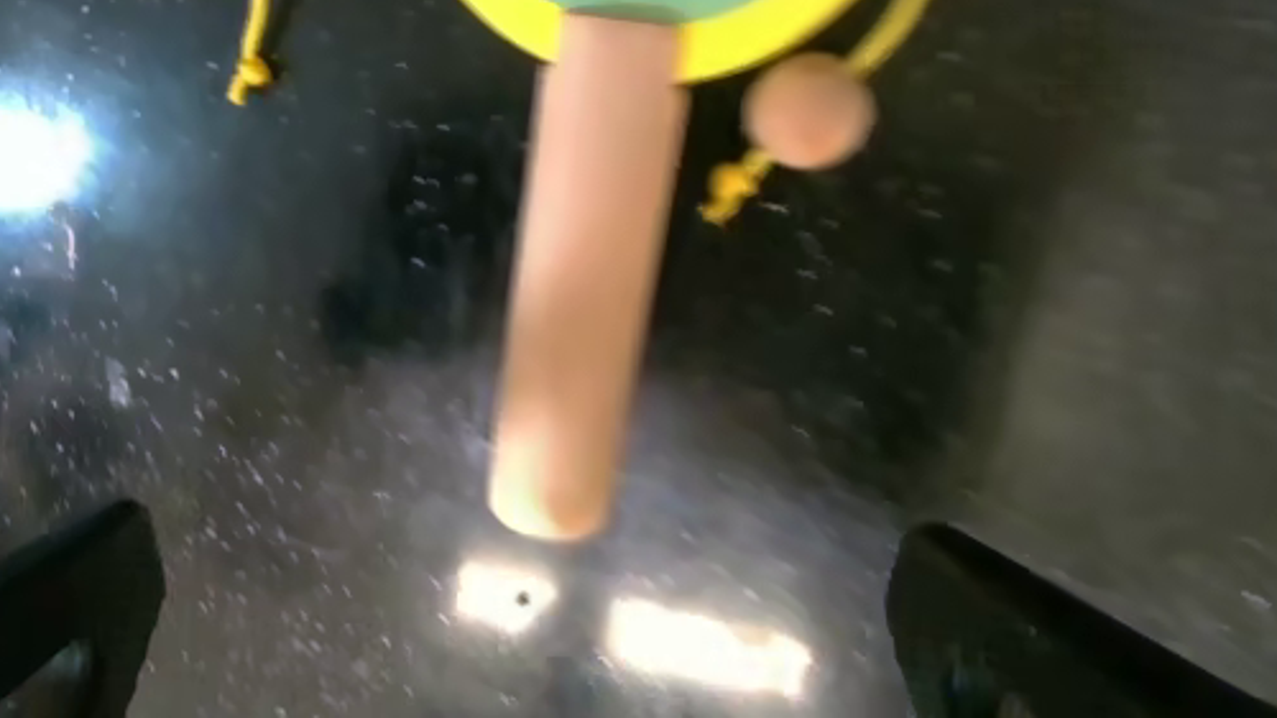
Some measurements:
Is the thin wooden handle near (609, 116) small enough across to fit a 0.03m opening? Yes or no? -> Yes
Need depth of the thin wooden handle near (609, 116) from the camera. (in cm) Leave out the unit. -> 7.9
